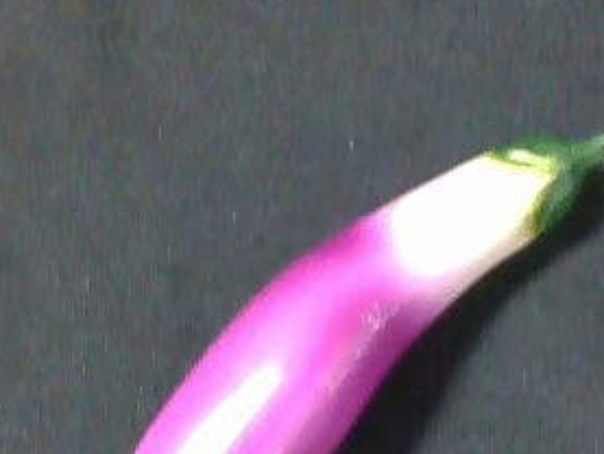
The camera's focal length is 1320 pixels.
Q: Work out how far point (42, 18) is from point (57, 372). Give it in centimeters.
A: 12.1 centimeters
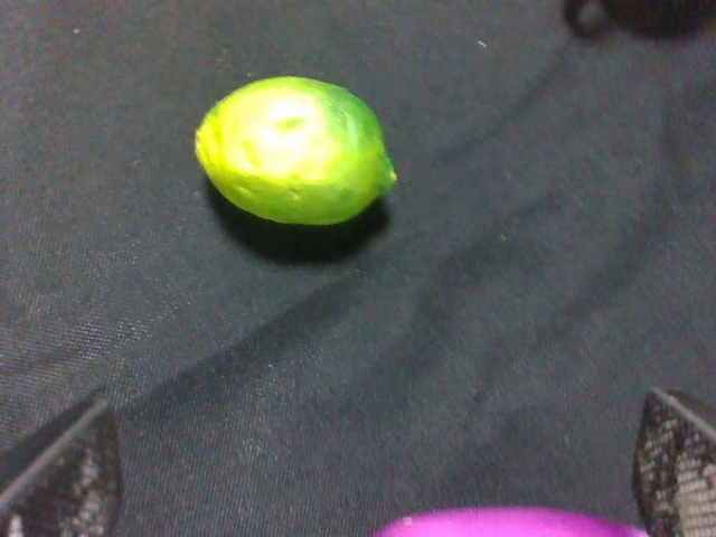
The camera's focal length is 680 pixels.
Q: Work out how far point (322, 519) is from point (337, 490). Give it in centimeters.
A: 1.5 centimeters
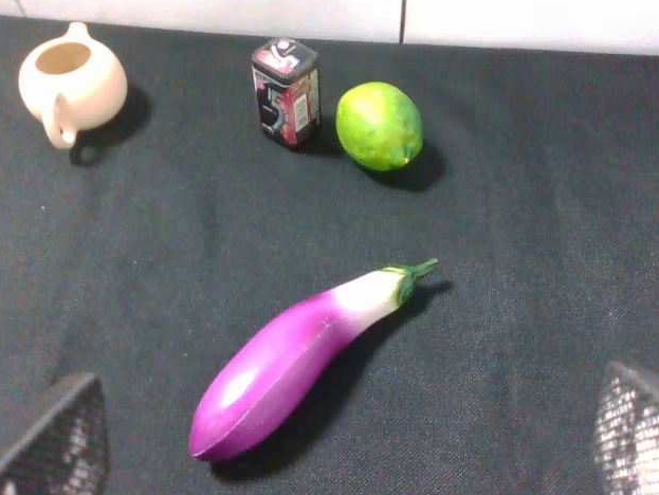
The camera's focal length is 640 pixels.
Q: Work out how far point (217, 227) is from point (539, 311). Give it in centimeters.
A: 25.0 centimeters
